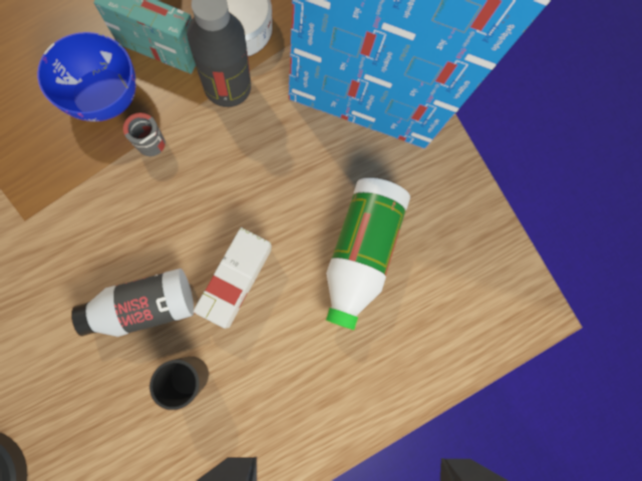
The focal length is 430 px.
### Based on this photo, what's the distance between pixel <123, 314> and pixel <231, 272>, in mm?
101 mm

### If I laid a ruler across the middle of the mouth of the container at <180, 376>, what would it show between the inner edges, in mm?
36 mm

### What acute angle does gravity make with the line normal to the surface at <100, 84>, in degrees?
0 degrees

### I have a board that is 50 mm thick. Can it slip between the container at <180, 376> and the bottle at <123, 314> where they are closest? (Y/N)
N

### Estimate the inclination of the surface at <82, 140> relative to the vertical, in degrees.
90 degrees

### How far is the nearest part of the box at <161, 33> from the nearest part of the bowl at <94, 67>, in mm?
19 mm

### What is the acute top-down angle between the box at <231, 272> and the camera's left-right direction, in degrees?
63 degrees

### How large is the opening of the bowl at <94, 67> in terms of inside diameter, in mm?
85 mm

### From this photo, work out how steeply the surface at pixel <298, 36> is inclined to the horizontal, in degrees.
90 degrees

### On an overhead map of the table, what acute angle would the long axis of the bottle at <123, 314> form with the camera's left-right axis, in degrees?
16 degrees

